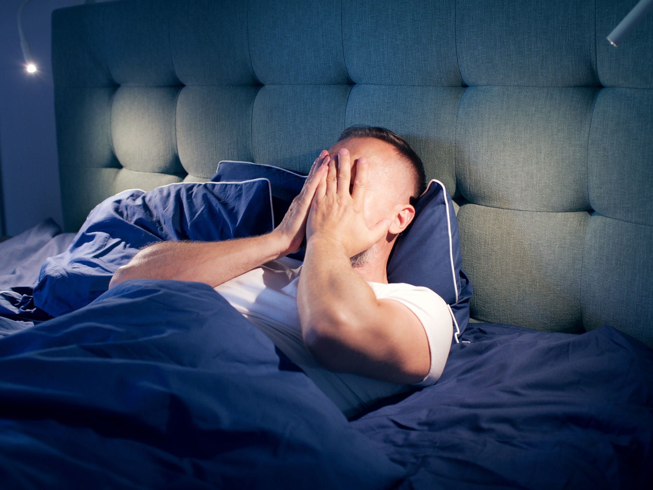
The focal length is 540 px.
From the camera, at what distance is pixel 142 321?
2.89ft

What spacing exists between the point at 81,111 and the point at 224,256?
4.39 ft

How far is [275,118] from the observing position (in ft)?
5.30

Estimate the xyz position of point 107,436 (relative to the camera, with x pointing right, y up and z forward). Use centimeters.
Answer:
(-27, -24, 69)

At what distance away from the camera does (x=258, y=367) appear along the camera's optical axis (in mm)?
855

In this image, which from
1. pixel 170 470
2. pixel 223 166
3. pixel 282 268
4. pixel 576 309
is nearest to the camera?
pixel 170 470

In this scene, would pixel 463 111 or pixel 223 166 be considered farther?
pixel 223 166

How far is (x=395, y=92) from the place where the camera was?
53.7 inches

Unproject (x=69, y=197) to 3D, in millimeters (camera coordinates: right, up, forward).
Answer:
(-1077, 201, 2316)

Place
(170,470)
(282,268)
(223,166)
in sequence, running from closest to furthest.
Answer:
(170,470), (282,268), (223,166)

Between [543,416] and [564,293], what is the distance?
36 centimetres

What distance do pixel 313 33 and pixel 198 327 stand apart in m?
0.96

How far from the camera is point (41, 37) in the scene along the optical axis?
9.02ft

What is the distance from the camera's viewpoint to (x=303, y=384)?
84 cm

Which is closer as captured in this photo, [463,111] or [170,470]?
[170,470]

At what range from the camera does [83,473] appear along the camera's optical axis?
24.4 inches

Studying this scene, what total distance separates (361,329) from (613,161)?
60 cm

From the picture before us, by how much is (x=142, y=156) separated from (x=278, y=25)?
77 cm

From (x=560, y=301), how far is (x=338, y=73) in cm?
83

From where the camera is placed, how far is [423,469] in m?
0.78

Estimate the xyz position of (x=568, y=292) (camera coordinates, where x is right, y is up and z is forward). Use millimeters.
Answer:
(522, -103, 1144)

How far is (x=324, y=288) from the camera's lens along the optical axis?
1.02 m

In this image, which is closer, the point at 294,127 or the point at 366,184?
the point at 366,184
